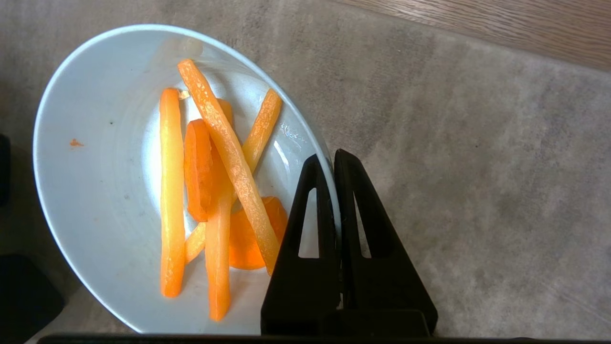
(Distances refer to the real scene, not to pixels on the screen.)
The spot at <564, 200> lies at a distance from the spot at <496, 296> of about 0.259 meters.
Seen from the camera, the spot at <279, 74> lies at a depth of 0.722 meters.
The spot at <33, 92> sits 0.876 meters from the camera.
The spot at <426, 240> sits 0.718 meters from the camera.
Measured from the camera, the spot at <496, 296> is 0.702 meters away.
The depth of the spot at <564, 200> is 0.652 meters.
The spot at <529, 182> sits 0.660 meters from the camera.
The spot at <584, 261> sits 0.658 meters from the camera.
